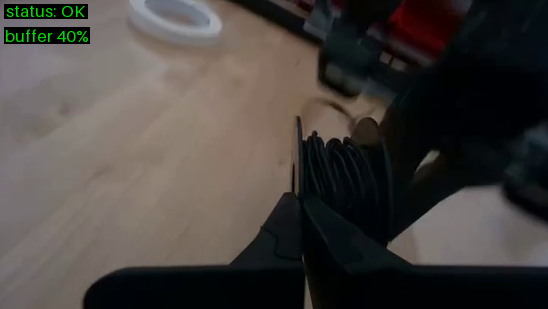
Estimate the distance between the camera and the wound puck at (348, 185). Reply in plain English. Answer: Maybe 12.0 cm.
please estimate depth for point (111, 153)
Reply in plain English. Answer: Somewhere near 20.0 cm.
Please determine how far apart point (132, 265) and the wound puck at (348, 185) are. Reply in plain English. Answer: Close to 12.6 cm.
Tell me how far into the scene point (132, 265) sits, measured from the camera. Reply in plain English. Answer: About 15.6 cm from the camera.
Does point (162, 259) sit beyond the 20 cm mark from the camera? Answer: no
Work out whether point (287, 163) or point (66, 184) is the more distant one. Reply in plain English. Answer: Point (287, 163) is deeper.
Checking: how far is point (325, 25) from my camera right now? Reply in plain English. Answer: Approximately 56.3 cm.
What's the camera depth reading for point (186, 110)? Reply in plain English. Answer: Point (186, 110) sits about 26.3 cm away.
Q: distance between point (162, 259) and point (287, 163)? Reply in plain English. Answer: Just about 14.0 cm.
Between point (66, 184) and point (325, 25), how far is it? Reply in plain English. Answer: I'd say 53.3 cm.
